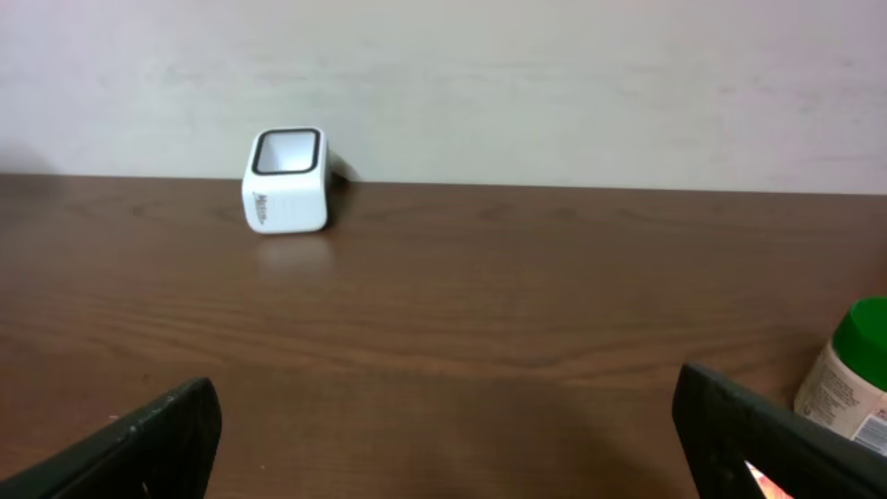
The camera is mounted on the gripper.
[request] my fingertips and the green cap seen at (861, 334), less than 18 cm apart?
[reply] nope
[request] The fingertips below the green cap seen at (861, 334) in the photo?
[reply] yep
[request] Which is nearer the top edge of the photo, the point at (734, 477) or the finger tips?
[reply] the finger tips
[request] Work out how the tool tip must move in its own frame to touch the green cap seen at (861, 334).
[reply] 22.8 cm to the right / 7.2 cm down / 13.0 cm forward
